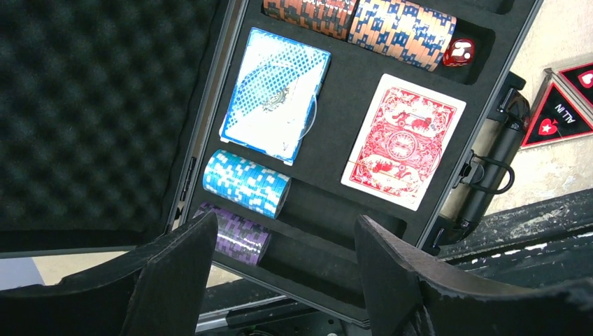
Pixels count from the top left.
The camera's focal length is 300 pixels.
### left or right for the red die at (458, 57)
Pretty sure it's right.

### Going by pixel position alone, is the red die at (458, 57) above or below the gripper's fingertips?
In the image, the red die at (458, 57) is above the gripper's fingertips.

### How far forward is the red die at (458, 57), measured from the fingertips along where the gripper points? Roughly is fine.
That'd be 14 centimetres.

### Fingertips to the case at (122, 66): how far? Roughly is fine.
I estimate 18 centimetres.

